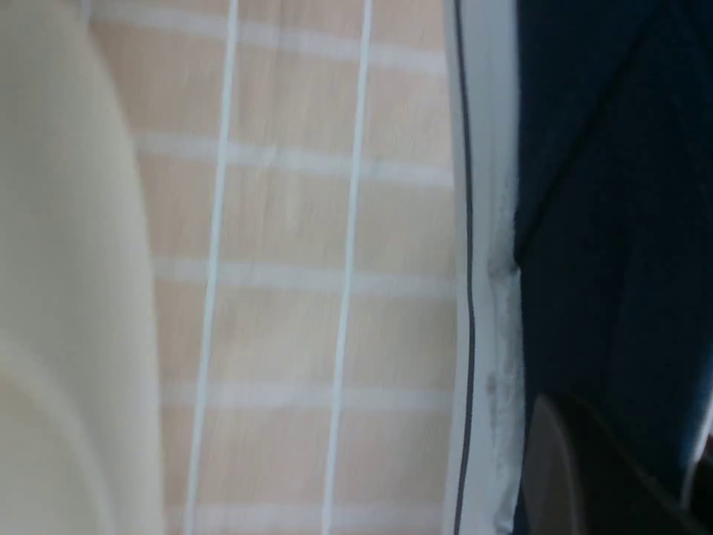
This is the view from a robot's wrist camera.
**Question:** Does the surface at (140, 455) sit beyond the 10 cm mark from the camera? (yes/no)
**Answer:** Yes.

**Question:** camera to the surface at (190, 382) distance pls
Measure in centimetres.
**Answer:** The surface at (190, 382) sits about 23.2 cm away.

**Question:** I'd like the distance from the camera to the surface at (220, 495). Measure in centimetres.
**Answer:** Approximately 23.4 cm.

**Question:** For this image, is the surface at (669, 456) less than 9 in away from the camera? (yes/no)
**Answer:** Yes.

